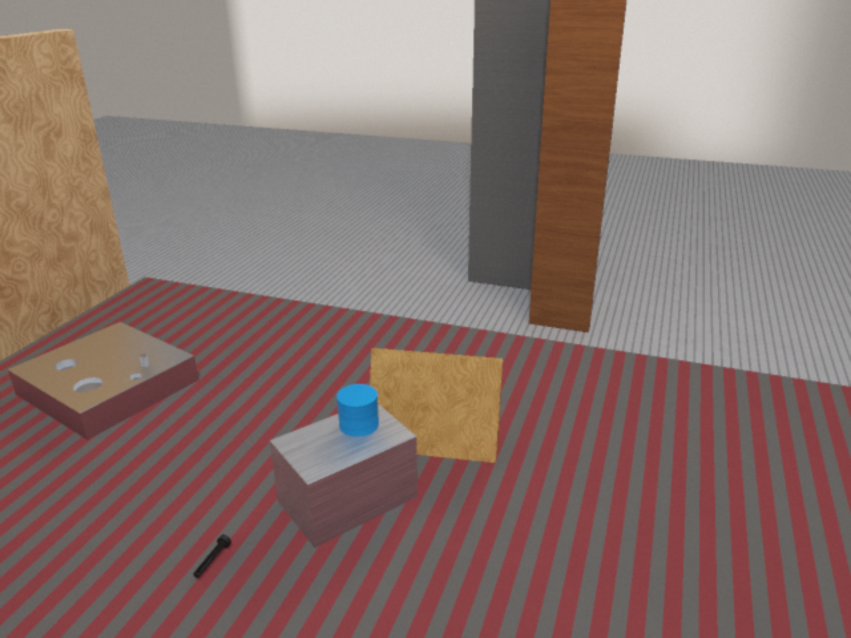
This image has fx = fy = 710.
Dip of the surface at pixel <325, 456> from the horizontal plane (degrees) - 0°
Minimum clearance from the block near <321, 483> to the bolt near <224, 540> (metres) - 0.05 m
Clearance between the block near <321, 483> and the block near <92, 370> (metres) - 0.19 m
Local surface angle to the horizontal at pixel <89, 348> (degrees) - 0°
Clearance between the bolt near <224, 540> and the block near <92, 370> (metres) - 0.19 m
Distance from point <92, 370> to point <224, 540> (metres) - 0.26 m
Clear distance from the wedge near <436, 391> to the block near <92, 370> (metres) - 0.20 m
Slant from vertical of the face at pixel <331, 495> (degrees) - 0°
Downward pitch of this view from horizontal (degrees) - 27°
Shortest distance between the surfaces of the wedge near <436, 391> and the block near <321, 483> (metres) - 0.01 m
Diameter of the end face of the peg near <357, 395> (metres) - 0.03 m
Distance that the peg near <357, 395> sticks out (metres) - 0.03 m
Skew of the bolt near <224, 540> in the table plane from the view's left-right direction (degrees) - 70°
